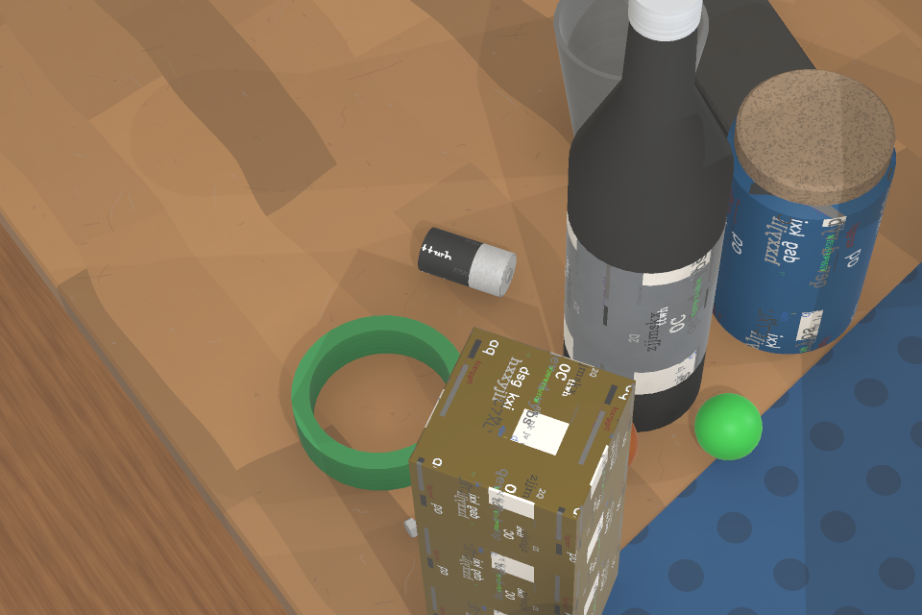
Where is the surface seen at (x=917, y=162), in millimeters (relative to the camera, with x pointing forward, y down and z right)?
(1039, -85, 269)

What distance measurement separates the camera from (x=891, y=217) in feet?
3.340

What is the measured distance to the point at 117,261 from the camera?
1.019m

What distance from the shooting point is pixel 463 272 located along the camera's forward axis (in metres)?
0.983

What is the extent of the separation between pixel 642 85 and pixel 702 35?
23.9 centimetres

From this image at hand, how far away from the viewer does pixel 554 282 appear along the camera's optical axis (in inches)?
39.41

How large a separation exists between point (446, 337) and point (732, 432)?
162 mm

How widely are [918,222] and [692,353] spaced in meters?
0.200

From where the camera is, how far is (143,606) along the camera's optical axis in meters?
1.810

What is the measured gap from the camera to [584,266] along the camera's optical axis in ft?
2.764

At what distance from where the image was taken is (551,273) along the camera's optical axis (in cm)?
100.5

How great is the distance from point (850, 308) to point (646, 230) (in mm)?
205

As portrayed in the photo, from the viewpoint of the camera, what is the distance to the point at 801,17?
3.627 feet

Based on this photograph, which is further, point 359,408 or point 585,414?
point 359,408

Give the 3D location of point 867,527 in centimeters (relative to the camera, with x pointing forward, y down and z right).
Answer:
(90.9, 11.3, 21.0)

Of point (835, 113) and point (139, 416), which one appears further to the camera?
point (139, 416)

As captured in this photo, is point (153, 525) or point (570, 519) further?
point (153, 525)
